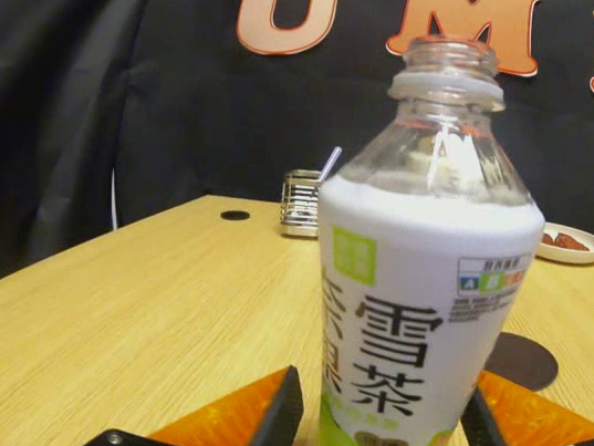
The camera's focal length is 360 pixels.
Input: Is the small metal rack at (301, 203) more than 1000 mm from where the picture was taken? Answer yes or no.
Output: No.
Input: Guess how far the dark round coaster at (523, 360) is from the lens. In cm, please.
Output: 22.4 cm from the camera.
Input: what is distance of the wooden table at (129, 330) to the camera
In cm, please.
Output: Estimated at 26.6 cm.
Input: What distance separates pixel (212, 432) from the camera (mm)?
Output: About 96 mm.
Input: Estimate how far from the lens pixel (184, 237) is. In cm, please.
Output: Around 51.7 cm.
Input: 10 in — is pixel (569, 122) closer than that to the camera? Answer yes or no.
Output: No.
